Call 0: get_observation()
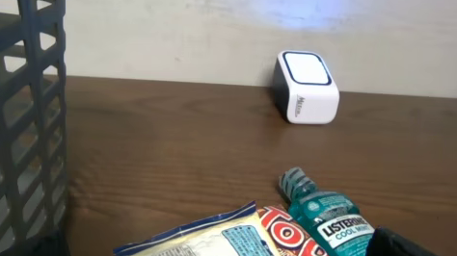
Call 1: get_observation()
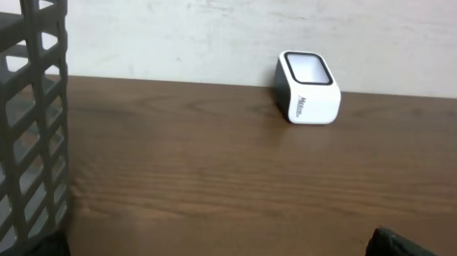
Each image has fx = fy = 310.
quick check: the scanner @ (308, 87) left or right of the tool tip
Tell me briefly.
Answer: Right.
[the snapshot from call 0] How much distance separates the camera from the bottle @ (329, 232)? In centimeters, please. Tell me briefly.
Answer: The camera is 27.8 centimeters from the bottle @ (329, 232).
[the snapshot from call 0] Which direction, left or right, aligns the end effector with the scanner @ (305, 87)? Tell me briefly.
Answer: Right, as far as I can tell.
